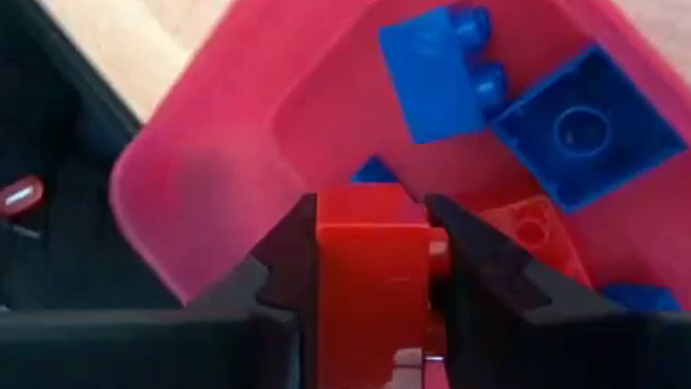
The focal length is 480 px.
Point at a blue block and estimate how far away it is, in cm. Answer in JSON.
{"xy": [584, 131], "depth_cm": 12.1}
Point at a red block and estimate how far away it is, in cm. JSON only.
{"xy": [374, 238], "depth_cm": 7.8}
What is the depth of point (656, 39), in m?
0.123
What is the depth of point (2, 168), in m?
0.627
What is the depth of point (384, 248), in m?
0.078
